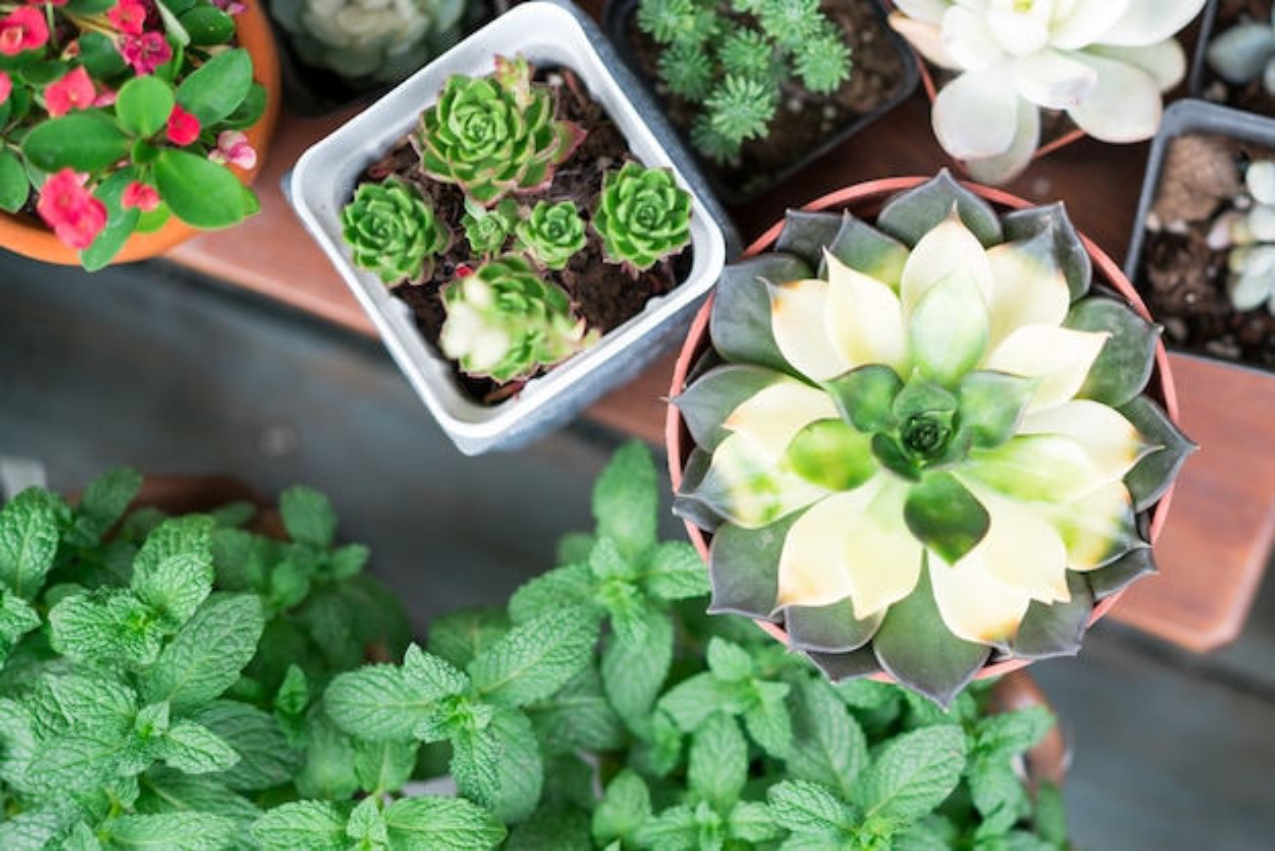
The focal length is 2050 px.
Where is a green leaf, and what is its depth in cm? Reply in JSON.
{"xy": [536, 658], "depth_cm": 47.3}
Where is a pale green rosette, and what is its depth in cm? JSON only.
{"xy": [923, 438], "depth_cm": 43.1}
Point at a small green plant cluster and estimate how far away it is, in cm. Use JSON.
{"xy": [508, 220], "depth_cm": 44.5}
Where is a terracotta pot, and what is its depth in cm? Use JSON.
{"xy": [868, 210], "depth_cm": 47.0}
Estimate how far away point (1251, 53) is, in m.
0.501
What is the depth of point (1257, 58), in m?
0.502
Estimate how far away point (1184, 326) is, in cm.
51.9
